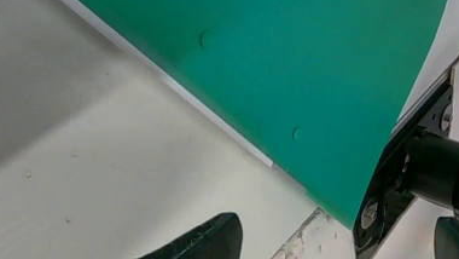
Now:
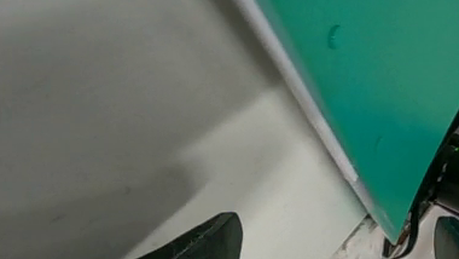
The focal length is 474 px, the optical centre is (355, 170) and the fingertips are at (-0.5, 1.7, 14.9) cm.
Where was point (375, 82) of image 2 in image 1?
[276, 78]
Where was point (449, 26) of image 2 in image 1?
[370, 23]
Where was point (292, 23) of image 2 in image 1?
[153, 31]
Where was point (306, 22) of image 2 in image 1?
[170, 29]
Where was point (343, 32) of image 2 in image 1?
[215, 35]
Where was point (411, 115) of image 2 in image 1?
[337, 107]
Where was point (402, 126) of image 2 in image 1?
[329, 117]
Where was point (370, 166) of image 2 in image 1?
[291, 154]
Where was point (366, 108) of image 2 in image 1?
[271, 101]
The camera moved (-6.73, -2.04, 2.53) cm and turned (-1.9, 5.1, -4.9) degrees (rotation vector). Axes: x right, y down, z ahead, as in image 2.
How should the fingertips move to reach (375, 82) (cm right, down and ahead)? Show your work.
Same point in image 1: (276, 78)
Lens distortion: small
Corrected for the turn = (276, 78) rotated by (1.9, -5.1, 4.9) degrees = (240, 51)
Disparity in x = 240 − 375 = -135 px
Pixels from centre = 240 − 355 = -115 px
Depth = (focal length × move right − pixels from centre × move ahead) ÷ disparity = (474 × (-6.73) − (-115) × 2.53) ÷ (-135) = (-3190.02 − (-290.95)) ÷ (-135) = -2899.07 ÷ (-135) = 21.5 cm
Right of the camera = (x − centre x) × depth ÷ focal length = (375 − 355) × 21.5 ÷ 474 = 0.9 cm
Down from the camera = (y − centre y) × depth ÷ focal length = (82 − 170) × 21.5 ÷ 474 = -4.0 cm
From the fingertips = (right, down, depth) − fingertips = (0.9, -4.0, 21.5) − (-0.5, 1.7, 14.9) = (1.4, -5.7, 6.6) cm
Is that point where the fingertips would close? no
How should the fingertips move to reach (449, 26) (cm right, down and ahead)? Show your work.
Same point in image 1: (370, 23)
Lens distortion: small
Corrected for the turn = (370, 23) rotated by (1.9, -5.1, 4.9) degrees = (341, 6)
Disparity in x = 341 − 449 = -108 px
Pixels from centre = 341 − 355 = -14 px
Depth = (focal length × move right − pixels from centre × move ahead) ÷ disparity = (474 × (-6.73) − (-14) × 2.53) ÷ (-108) = (-3190.02 − (-35.42)) ÷ (-108) = -3154.6 ÷ (-108) = 29.2 cm
Right of the camera = (x − centre x) × depth ÷ focal length = (449 − 355) × 29.2 ÷ 474 = 5.8 cm
Down from the camera = (y − centre y) × depth ÷ focal length = (26 − 170) × 29.2 ÷ 474 = -8.9 cm
From the fingertips = (right, down, depth) − fingertips = (5.8, -8.9, 29.2) − (-0.5, 1.7, 14.9) = (6.3, -10.6, 14.3) cm
Is that point where the fingertips would close? no
